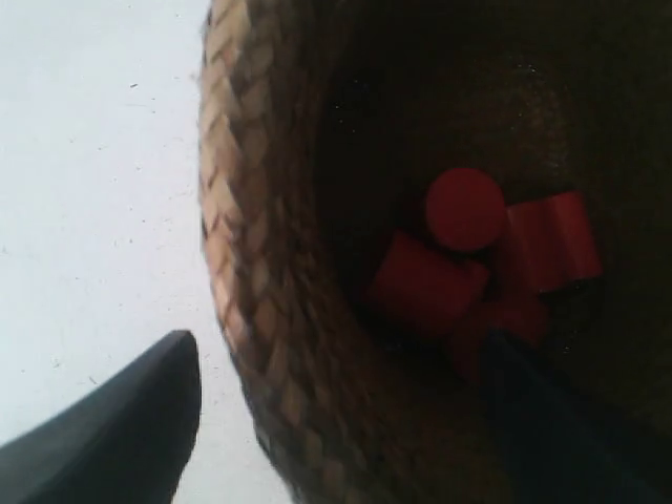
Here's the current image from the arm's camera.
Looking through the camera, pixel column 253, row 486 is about 314 mm away.
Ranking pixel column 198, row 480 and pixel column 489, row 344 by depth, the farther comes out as pixel column 198, row 480.
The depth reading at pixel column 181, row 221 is 327 mm.
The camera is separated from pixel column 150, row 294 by 317 mm.
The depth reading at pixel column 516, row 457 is 100 mm.
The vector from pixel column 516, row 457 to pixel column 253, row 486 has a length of 256 mm.
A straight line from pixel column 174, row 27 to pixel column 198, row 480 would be 286 mm long.
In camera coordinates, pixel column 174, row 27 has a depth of 346 mm.
